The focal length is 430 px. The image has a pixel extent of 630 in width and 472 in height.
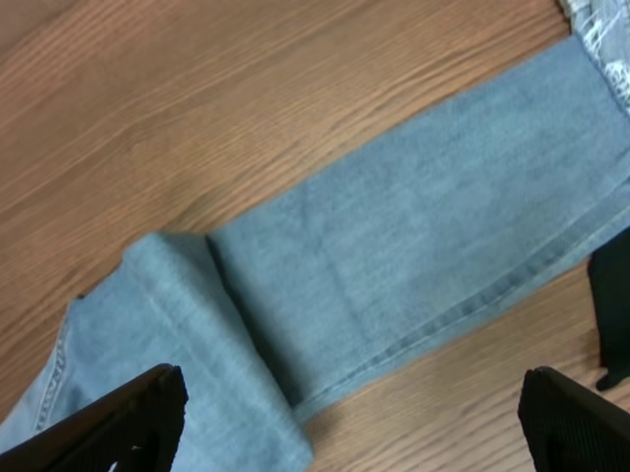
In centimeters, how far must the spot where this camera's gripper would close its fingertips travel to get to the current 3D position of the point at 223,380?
28.0

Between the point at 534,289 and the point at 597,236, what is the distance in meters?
0.068

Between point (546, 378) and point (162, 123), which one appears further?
point (162, 123)

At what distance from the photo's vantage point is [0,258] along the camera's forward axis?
0.483m

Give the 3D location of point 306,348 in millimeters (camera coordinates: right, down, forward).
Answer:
(-7, 104, 398)

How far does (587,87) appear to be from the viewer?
34.5cm

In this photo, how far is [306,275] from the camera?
400 mm

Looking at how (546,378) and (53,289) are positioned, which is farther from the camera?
(53,289)

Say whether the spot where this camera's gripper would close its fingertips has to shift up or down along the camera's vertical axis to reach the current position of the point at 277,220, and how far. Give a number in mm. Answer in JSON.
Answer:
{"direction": "up", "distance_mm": 49}

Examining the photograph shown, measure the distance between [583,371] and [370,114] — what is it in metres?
0.291

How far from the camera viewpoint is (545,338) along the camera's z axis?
34.8cm

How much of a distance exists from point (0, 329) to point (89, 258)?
12.9 cm

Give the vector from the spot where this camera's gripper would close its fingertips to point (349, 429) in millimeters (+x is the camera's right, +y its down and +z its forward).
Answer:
(24, 142, 291)

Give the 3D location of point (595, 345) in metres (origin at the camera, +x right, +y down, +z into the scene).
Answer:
(0.236, 0.093, 0.338)

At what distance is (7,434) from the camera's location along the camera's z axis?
464 mm

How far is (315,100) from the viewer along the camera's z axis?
405 mm

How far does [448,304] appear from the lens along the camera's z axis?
1.207 ft

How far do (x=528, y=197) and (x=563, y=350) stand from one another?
13.5cm

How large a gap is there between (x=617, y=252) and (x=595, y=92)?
138 millimetres

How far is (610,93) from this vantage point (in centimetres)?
33.9

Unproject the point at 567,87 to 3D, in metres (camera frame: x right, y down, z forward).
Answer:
(0.219, -0.130, 0.349)

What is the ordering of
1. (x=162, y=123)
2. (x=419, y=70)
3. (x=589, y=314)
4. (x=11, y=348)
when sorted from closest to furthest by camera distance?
1. (x=589, y=314)
2. (x=419, y=70)
3. (x=162, y=123)
4. (x=11, y=348)

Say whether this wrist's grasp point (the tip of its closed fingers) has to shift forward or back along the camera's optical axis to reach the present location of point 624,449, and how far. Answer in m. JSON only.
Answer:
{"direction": "back", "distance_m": 0.037}

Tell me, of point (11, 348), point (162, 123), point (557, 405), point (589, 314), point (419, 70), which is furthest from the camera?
point (11, 348)

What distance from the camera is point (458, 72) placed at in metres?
0.373

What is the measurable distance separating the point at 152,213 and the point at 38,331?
178mm

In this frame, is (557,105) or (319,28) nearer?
(557,105)
